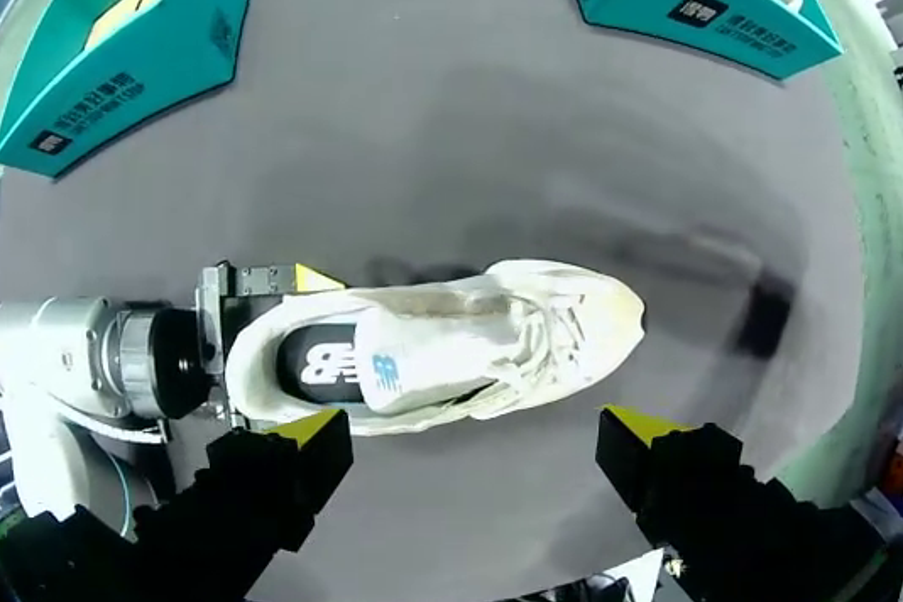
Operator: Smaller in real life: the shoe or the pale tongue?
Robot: pale tongue
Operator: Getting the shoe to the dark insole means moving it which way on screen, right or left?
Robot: left
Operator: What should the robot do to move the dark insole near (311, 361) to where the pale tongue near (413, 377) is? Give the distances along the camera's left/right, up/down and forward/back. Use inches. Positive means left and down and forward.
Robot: [-3.1, +0.0, -1.2]
